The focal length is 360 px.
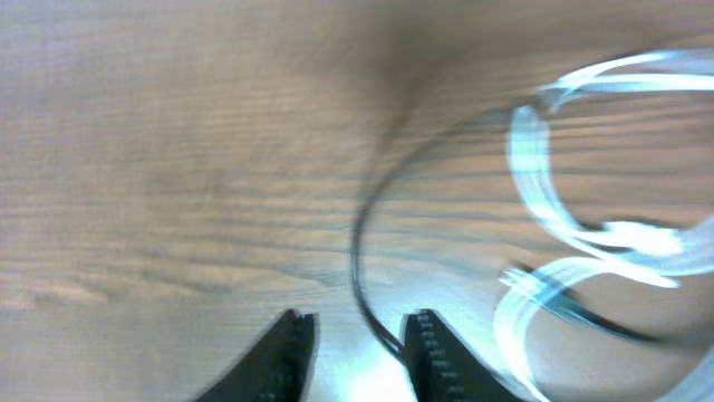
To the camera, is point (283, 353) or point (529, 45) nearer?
point (283, 353)

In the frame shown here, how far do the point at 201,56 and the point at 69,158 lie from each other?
0.413 feet

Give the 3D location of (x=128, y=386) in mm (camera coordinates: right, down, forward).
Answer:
(-169, 136, 263)

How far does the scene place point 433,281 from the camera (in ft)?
0.755

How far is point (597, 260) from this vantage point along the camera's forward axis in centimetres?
21.7

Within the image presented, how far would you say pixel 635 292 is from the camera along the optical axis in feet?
0.703

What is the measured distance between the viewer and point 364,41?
23.2 centimetres

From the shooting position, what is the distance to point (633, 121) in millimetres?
212

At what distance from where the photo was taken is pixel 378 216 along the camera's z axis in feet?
0.768

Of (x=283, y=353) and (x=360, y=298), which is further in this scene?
(x=360, y=298)

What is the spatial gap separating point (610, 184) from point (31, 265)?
40.6 cm

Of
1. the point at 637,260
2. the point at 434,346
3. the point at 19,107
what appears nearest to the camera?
the point at 434,346

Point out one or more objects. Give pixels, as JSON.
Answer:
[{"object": "white cable", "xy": [536, 179]}, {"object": "black cable", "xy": [359, 241]}]

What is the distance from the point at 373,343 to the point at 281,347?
0.178 meters

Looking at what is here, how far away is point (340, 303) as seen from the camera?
0.784 feet

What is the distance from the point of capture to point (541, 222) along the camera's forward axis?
0.723ft

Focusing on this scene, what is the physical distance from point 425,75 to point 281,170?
4.38 inches

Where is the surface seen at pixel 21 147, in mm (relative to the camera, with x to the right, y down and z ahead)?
(-254, -40, 270)
